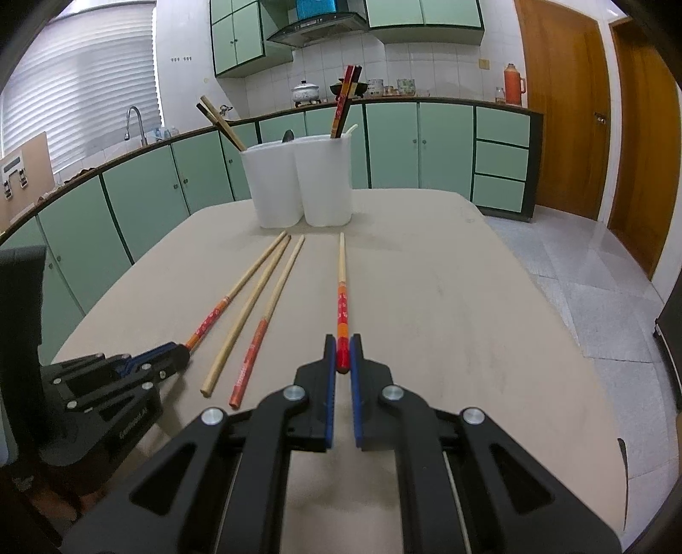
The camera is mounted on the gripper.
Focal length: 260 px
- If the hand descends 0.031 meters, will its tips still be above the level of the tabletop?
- yes
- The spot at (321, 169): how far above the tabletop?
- approximately 0.082 meters
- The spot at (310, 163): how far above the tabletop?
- approximately 0.091 meters
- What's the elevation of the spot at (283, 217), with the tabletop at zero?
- approximately 0.016 meters
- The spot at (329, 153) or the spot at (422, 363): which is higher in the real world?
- the spot at (329, 153)
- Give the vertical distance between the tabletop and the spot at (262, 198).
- approximately 0.048 meters
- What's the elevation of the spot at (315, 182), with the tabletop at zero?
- approximately 0.065 meters
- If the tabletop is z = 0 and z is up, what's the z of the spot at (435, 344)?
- approximately 0.000 meters
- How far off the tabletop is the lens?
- approximately 0.146 meters
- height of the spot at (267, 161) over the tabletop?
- approximately 0.102 meters
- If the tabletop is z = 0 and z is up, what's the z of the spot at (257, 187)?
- approximately 0.065 meters
